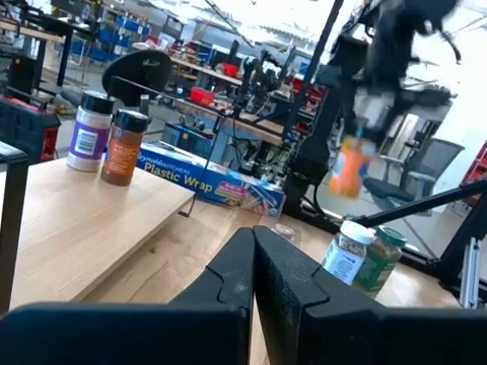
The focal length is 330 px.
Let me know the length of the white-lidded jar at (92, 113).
about 5 inches
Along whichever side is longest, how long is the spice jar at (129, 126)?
about 4 inches
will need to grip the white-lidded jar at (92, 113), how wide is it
about 2 inches
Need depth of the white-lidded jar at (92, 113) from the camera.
about 18 inches
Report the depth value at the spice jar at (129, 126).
about 18 inches
